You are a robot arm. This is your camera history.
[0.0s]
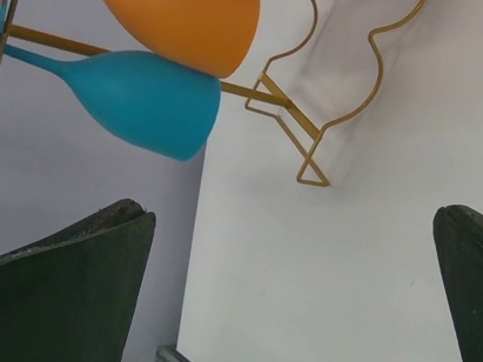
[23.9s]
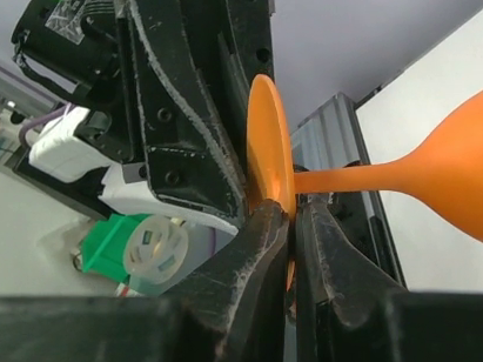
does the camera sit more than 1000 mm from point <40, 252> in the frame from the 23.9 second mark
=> yes
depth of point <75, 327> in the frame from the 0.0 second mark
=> 108 mm
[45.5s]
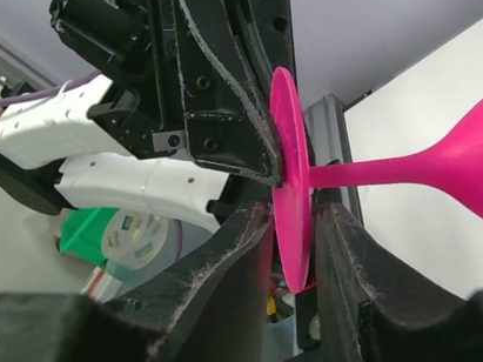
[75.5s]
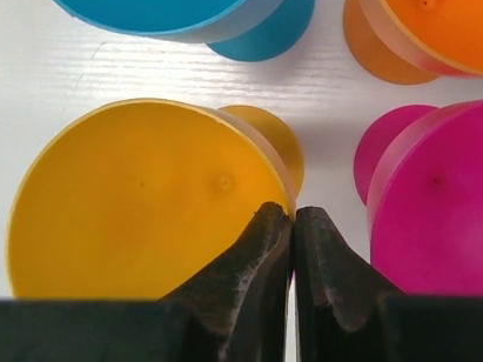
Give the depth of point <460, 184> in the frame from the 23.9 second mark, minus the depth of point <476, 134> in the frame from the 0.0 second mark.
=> -244 mm
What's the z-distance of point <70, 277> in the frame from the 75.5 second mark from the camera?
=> 170 mm
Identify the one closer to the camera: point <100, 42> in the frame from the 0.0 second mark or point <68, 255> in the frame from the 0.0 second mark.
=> point <68, 255> in the frame from the 0.0 second mark
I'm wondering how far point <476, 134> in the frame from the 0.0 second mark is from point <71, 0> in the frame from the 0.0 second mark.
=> 634 mm
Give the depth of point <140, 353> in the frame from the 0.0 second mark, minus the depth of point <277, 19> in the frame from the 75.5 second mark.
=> 576 mm
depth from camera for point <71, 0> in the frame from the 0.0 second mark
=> 779 mm
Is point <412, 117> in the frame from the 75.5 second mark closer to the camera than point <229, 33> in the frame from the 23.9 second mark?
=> no
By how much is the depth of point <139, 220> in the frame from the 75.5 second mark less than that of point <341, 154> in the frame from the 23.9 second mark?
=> 472 mm
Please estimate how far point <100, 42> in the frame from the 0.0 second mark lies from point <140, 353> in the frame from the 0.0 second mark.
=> 501 mm
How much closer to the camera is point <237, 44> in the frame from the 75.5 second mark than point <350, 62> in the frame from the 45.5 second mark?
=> 420 mm
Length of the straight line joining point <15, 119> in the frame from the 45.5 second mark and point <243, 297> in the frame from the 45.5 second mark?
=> 457 mm
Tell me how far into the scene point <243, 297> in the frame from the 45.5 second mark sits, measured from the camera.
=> 104 mm
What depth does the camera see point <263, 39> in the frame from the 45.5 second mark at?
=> 226 mm
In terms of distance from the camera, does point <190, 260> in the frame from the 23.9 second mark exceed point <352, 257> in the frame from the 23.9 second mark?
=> yes
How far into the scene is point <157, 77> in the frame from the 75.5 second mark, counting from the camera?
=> 306 mm
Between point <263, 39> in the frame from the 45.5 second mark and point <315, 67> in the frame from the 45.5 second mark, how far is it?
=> 517 mm
